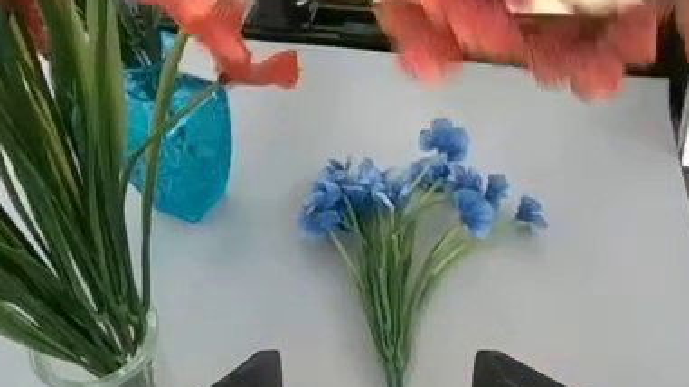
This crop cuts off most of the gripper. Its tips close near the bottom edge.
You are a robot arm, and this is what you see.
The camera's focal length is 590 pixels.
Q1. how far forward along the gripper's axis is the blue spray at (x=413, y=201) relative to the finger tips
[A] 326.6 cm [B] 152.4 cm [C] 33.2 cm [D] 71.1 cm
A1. [C] 33.2 cm

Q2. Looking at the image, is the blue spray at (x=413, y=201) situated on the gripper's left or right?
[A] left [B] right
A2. [B] right

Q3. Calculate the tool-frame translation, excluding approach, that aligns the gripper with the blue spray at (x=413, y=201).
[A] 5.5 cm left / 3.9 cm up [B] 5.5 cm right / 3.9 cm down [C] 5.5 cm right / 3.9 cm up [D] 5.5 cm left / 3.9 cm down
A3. [B] 5.5 cm right / 3.9 cm down

